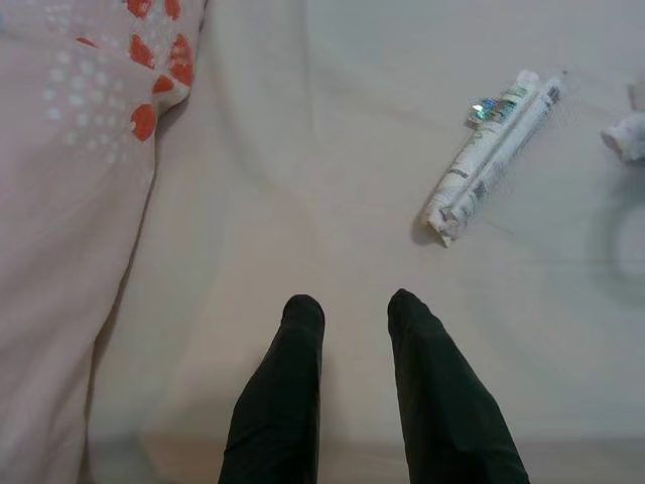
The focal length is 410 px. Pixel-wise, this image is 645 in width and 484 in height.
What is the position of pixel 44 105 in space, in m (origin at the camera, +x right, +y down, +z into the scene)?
(-0.146, -0.071, 0.214)

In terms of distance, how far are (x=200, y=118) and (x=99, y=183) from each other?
0.107 meters

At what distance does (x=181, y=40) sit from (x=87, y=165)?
0.521ft

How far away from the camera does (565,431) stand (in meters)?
0.173

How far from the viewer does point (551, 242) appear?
0.692 feet

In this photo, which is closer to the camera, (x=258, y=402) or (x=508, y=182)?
(x=258, y=402)

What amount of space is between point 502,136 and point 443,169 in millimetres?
38

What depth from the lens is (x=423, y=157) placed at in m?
0.252

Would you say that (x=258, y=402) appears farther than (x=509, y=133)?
No

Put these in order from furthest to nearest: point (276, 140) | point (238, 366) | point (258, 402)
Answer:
point (276, 140)
point (238, 366)
point (258, 402)

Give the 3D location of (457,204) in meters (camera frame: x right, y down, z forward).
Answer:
(0.071, -0.020, 0.221)

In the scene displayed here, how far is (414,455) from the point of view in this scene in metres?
0.070

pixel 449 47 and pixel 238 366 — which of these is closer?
pixel 238 366

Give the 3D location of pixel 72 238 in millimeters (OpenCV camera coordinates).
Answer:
(-132, -2, 215)

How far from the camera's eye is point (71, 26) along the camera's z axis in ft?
0.787

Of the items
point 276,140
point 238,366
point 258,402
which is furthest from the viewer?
point 276,140

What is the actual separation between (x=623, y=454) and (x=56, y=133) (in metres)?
0.309

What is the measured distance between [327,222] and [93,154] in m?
0.139

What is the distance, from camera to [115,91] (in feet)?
0.818

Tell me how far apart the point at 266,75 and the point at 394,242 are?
0.610ft

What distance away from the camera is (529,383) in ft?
0.594

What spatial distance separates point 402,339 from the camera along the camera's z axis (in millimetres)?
85

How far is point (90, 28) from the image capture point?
0.822 ft
